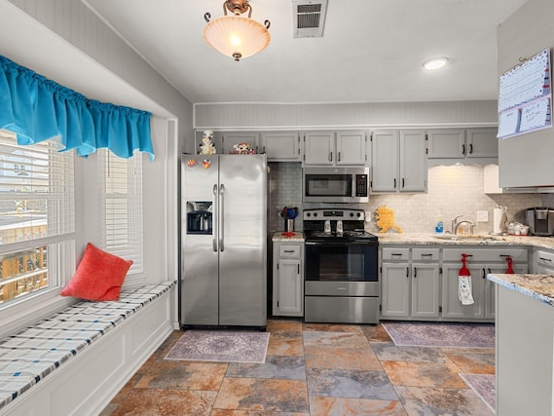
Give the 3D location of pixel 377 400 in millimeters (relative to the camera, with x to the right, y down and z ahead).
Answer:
(671, 1289, 2114)

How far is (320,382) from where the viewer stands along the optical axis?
2.33m

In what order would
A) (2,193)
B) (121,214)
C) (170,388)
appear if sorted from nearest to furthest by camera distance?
(2,193)
(170,388)
(121,214)

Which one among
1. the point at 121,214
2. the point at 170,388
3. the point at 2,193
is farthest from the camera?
the point at 121,214

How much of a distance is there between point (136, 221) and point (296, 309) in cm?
190

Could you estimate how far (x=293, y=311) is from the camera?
3.50m

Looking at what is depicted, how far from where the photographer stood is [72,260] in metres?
2.49

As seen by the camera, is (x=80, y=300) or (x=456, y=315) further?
(x=456, y=315)

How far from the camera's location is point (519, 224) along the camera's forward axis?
368cm

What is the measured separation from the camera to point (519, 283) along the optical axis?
1.52 m

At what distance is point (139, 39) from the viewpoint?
2253 mm

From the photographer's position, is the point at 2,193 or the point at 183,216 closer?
the point at 2,193

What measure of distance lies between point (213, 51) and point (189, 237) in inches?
69.0

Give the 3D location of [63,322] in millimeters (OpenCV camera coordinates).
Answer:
(-1399, 754, 2085)

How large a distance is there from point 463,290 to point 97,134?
3.76 metres

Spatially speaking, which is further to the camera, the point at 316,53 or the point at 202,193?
the point at 202,193

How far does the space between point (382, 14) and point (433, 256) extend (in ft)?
8.04

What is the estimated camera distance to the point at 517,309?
153 centimetres

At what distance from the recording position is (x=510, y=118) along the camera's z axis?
1.50 m

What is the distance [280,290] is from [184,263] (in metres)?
1.08

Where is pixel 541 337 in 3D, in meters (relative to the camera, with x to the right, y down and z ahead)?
(1.16, 0.57, 1.38)

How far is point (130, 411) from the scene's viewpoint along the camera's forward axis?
6.61 feet

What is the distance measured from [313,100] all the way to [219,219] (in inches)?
67.4
